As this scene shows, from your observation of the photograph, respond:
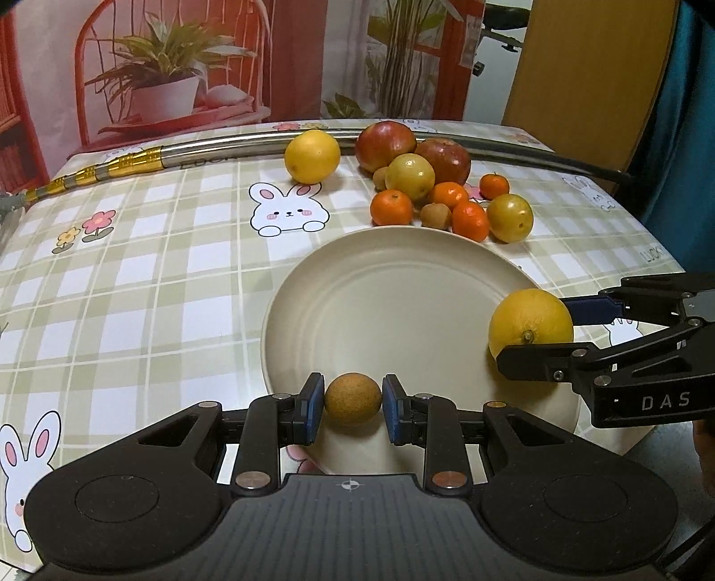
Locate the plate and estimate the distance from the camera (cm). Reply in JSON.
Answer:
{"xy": [380, 286], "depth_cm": 23.3}

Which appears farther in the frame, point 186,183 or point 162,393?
point 186,183

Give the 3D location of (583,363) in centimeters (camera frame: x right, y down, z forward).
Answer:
(9.8, 2.6, 11.5)

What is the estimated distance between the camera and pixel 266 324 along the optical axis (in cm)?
17.7

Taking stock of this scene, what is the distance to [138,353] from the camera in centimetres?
18.6

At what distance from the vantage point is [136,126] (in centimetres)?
51.4

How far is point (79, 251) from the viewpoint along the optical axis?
0.240 meters

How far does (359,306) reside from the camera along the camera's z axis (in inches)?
8.69

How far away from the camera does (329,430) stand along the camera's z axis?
0.160 metres

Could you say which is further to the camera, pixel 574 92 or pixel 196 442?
pixel 574 92

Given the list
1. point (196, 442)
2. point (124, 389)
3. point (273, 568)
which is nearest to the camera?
point (273, 568)

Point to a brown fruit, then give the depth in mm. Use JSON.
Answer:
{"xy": [353, 399], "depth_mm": 143}

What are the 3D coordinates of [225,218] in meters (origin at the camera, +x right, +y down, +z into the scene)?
(-0.115, -0.077, 0.283)

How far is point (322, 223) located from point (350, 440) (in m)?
0.191

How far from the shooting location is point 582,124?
0.511m

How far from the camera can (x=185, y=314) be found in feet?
0.693

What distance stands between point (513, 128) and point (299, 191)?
1.882 ft

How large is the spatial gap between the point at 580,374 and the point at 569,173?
0.513 meters

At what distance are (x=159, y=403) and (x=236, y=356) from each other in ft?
0.187
